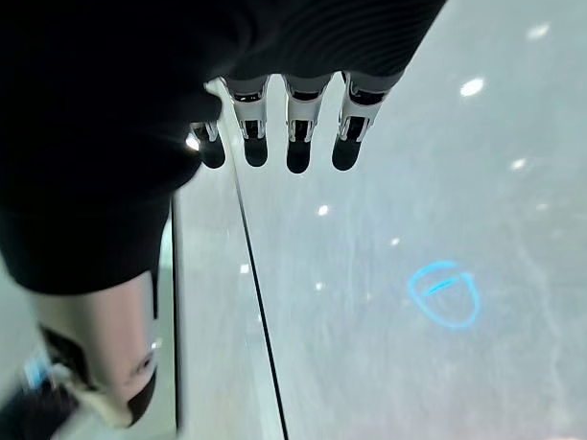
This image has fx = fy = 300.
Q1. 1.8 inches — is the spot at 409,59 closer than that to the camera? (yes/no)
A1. No

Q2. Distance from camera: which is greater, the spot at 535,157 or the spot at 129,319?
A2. I think the spot at 535,157.

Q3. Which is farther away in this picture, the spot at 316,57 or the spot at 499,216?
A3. My answer is the spot at 499,216.

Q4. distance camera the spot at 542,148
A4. It's roughly 11.1 inches from the lens.

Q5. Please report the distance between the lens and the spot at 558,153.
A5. Around 10.7 inches.

